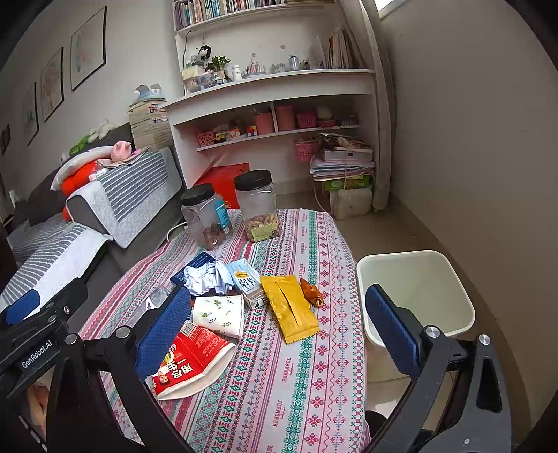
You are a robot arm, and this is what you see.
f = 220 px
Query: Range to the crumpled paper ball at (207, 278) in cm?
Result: 38.7 cm.
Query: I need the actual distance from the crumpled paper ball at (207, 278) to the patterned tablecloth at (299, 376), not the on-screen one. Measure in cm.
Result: 24.3 cm.
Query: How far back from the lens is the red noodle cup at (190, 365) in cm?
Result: 25.1 cm.
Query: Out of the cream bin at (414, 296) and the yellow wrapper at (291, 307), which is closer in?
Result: The yellow wrapper.
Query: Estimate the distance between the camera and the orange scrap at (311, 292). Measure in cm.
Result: 36.7 cm.
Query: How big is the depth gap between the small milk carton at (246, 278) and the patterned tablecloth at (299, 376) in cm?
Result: 16.5 cm.
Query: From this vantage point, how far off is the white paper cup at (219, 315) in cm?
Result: 30.8 cm.
